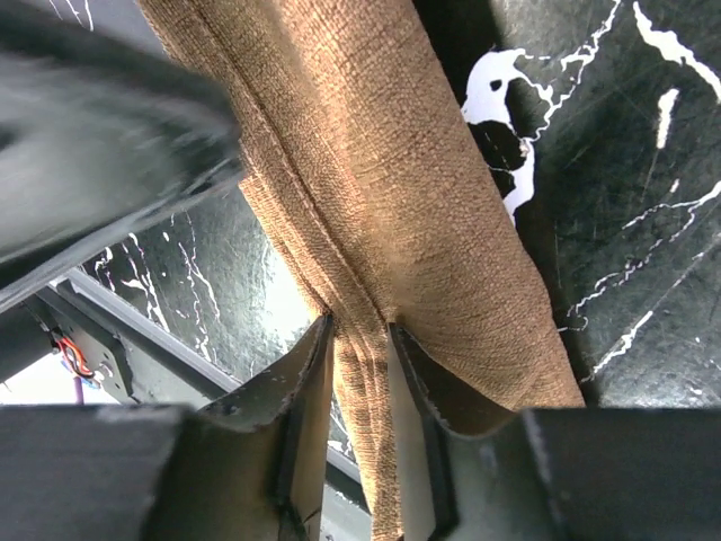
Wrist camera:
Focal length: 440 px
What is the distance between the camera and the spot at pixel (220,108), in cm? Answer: approx. 8.0cm
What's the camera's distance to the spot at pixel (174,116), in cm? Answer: approx. 7.5cm
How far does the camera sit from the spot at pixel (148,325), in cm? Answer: approx. 28.1cm
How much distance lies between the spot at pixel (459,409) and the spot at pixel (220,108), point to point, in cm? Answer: approx. 6.9cm
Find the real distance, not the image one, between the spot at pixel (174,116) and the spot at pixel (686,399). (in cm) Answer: approx. 13.8cm
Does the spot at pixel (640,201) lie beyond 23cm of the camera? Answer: nope
